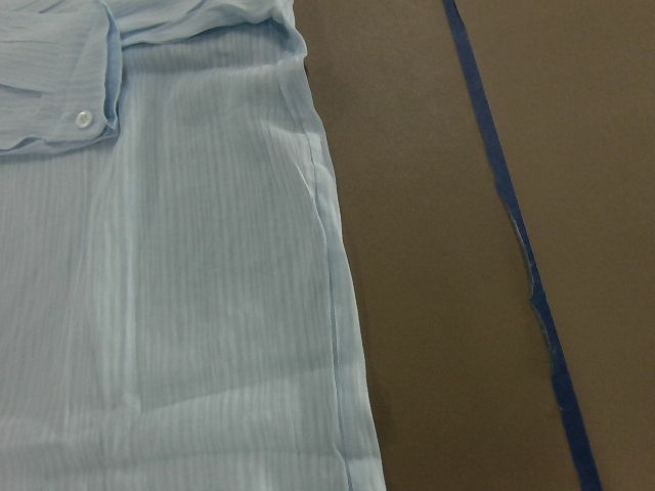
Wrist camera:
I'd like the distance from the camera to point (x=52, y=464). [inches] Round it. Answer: 10 inches
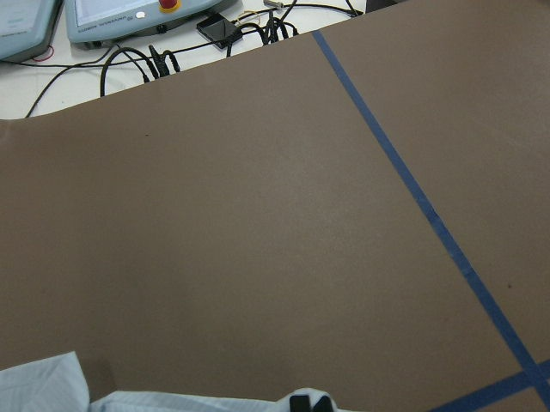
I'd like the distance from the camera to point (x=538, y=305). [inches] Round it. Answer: 11 inches
